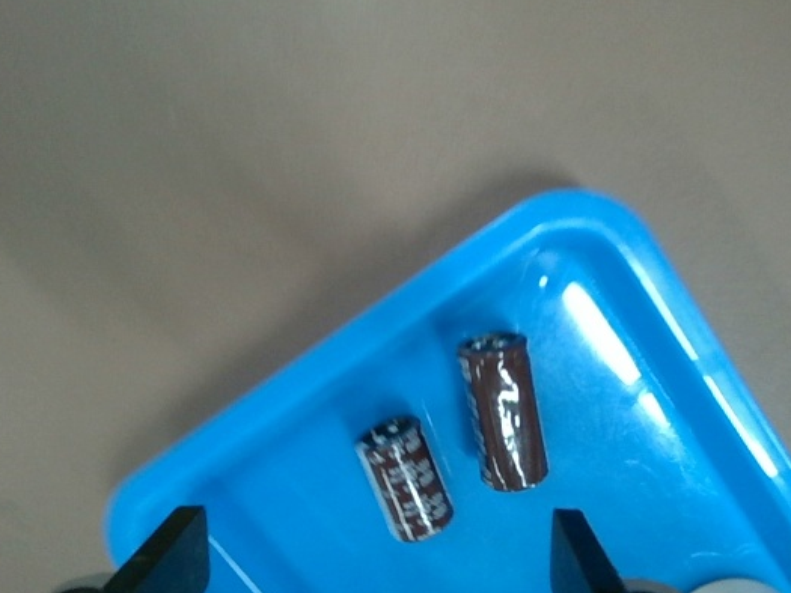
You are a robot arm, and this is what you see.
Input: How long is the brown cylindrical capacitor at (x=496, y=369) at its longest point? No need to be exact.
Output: Around 7 centimetres long.
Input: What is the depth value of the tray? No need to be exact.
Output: About 27 centimetres from the camera.
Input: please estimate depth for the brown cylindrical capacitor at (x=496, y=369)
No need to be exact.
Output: Depth: 23 centimetres.
